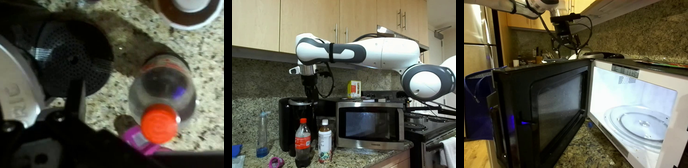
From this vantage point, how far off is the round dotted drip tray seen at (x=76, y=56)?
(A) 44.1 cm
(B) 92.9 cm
A
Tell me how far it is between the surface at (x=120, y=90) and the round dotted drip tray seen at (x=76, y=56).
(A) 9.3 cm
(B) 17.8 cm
A
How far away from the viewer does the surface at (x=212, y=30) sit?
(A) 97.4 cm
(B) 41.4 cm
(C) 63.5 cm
B
